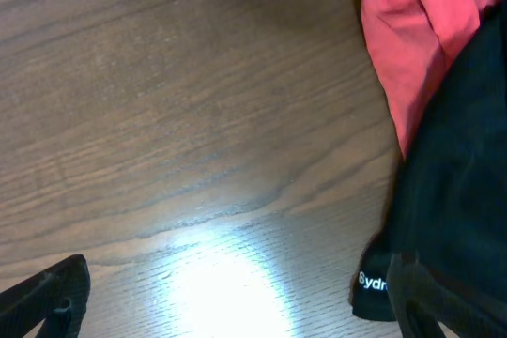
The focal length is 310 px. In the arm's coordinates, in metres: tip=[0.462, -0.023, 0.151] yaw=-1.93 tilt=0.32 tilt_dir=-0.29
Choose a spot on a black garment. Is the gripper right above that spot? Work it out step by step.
Black garment: at (454, 225)
Where the gripper would land: (241, 189)
Error right in the picture ≈ 0.165 m
Error up in the picture ≈ -0.025 m
Picture right, in the arm's axes = (cos(yaw), sin(yaw)) = (cos(-1.93), sin(-1.93)) = (-0.352, -0.936)
Picture up, in the arm's axes = (-sin(yaw), cos(yaw)) = (0.936, -0.352)
Move = error right · picture right + error up · picture up = 0.165 · (-0.352, -0.936) + (-0.025) · (0.936, -0.352) = (-0.081, -0.146) m
Target = tip + move = (0.462, -0.023) + (-0.081, -0.146) = (0.381, -0.169) m
Distance to move = √((-0.081)² + (-0.146)²) = 0.167 m
Lined up (within 0.02 m)? 0.167 ≥ 0.02, so no
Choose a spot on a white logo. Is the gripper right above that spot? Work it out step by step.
White logo: at (376, 283)
Where the gripper would land: (241, 189)
Error right in the picture ≈ 0.112 m
Error up in the picture ≈ -0.076 m
Picture right, in the arm's axes = (cos(yaw), sin(yaw)) = (cos(-1.93), sin(-1.93)) = (-0.352, -0.936)
Picture up, in the arm's axes = (-sin(yaw), cos(yaw)) = (0.936, -0.352)
Move = error right · picture right + error up · picture up = 0.112 · (-0.352, -0.936) + (-0.076) · (0.936, -0.352) = (-0.111, -0.078) m
Target = tip + move = (0.462, -0.023) + (-0.111, -0.078) = (0.351, -0.101) m
Distance to move = √((-0.111)² + (-0.078)²) = 0.136 m
Lined up (within 0.02 m)? 0.136 ≥ 0.02, so no
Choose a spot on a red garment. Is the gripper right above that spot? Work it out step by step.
Red garment: at (419, 31)
Where the gripper would land: (241, 189)
Error right in the picture ≈ 0.130 m
Error up in the picture ≈ 0.121 m
Picture right, in the arm's axes = (cos(yaw), sin(yaw)) = (cos(-1.93), sin(-1.93)) = (-0.352, -0.936)
Picture up, in the arm's axes = (-sin(yaw), cos(yaw)) = (0.936, -0.352)
Move = error right · picture right + error up · picture up = 0.130 · (-0.352, -0.936) + 0.121 · (0.936, -0.352) = (0.067, -0.164) m
Target = tip + move = (0.462, -0.023) + (0.067, -0.164) = (0.529, -0.187) m
Distance to move = √(0.067² + (-0.164)²) = 0.177 m
Lined up (within 0.02 m)? 0.177 ≥ 0.02, so no
